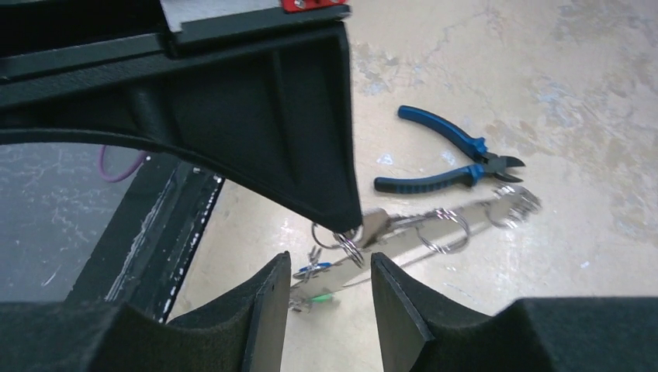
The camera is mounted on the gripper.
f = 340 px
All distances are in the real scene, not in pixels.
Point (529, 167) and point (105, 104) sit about 15in from each other.
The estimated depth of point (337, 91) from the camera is 5in.
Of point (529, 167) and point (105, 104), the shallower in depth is point (105, 104).
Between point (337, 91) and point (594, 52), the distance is 18in.
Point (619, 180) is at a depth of 13in.
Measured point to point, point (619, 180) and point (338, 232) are 14in apart.
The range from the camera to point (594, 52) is 16in.
